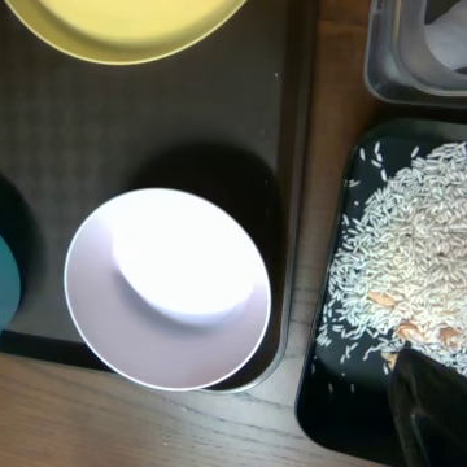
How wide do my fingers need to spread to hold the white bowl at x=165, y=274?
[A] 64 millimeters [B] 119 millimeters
B
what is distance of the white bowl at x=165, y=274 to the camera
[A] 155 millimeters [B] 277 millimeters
B
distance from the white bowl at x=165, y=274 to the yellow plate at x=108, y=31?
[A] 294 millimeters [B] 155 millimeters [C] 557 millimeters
B
